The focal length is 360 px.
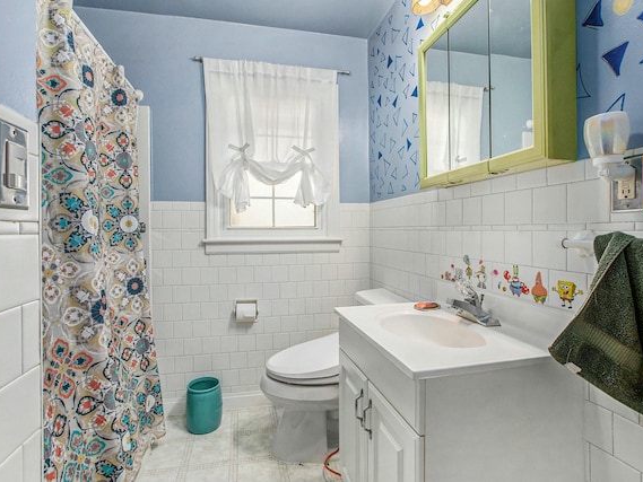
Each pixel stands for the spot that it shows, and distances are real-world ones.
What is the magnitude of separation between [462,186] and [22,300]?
1409 millimetres

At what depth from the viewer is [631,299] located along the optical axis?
2.41 feet

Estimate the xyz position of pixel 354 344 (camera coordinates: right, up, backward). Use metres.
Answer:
(0.12, -0.39, -1.34)

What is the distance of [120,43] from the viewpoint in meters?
2.07

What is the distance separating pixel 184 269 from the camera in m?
2.15

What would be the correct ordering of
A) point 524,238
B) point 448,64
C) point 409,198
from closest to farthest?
point 524,238 → point 448,64 → point 409,198

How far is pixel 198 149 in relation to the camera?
2164 mm

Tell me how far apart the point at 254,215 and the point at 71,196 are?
3.79ft

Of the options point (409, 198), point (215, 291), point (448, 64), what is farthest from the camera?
point (215, 291)

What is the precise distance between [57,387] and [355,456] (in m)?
1.09

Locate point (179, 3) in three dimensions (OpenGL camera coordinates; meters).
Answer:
(-0.81, 1.35, -2.02)

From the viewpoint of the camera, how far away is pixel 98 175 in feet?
4.98

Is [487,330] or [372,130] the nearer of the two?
[487,330]

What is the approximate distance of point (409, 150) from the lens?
1839mm

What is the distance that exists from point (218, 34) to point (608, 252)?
7.48 feet

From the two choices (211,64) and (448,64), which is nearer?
(448,64)

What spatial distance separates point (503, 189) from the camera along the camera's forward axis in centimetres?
123

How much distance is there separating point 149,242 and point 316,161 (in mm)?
1114

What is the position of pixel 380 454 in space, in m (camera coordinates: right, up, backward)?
(0.18, -0.67, -1.13)

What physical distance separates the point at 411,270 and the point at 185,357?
4.73ft

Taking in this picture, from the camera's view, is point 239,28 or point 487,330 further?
point 239,28

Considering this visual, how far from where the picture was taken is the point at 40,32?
1147 millimetres

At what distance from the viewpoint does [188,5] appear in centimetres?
203
